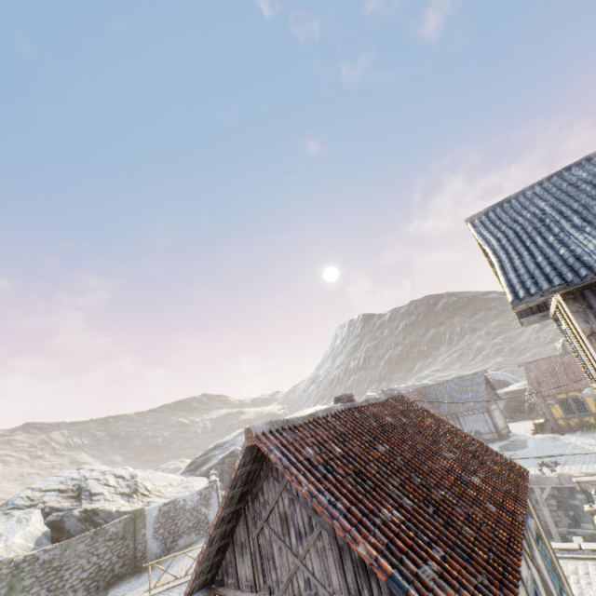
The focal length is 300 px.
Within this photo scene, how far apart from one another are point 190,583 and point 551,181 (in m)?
12.3

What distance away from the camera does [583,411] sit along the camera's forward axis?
2372 centimetres

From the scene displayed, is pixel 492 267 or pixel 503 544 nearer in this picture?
pixel 503 544

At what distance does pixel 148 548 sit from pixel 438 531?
21752 mm

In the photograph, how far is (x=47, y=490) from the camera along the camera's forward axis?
24.4 metres

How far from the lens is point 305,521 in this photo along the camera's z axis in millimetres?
5387

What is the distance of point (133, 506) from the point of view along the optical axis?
2225 cm

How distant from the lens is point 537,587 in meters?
5.38

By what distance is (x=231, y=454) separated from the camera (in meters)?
34.4

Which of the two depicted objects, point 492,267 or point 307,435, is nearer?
point 307,435

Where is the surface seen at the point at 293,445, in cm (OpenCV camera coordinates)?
(-8, 283, 571)

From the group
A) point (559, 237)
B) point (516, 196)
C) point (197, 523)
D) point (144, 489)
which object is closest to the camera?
point (559, 237)

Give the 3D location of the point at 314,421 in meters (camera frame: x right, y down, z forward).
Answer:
(0.38, 2.90, 6.99)

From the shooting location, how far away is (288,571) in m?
5.46

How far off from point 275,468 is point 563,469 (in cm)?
1963

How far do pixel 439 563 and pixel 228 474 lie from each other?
33855 mm

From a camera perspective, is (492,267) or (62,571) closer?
(492,267)

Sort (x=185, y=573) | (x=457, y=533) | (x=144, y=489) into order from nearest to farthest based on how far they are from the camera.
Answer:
(x=457, y=533) → (x=185, y=573) → (x=144, y=489)

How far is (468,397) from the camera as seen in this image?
96.9ft

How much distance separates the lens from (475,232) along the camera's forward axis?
26.2 ft

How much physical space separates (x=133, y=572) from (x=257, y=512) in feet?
62.5

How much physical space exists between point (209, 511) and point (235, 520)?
20.5 meters

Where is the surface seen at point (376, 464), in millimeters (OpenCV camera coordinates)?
(1626, 3434, 6156)
